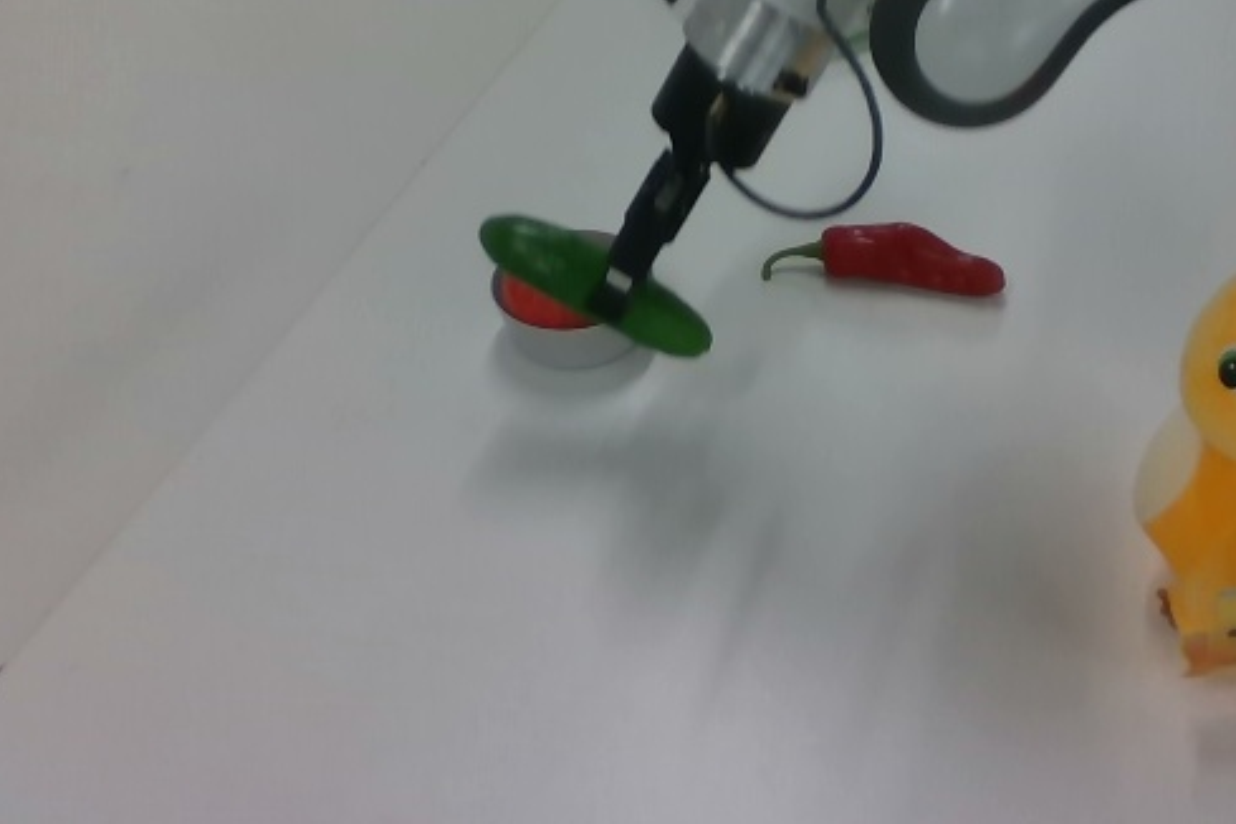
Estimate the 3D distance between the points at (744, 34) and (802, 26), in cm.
3.3
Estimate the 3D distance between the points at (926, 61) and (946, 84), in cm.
1.6
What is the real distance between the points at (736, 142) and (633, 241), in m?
0.084
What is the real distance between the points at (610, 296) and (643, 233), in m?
0.063
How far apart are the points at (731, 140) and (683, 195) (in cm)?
4.4
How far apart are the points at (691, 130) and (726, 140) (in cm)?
2.2
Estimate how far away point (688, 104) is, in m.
0.902
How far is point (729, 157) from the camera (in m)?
0.910
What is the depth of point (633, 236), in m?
0.907
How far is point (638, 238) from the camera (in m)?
0.906
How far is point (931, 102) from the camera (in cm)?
79.8
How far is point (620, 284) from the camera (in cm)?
94.6
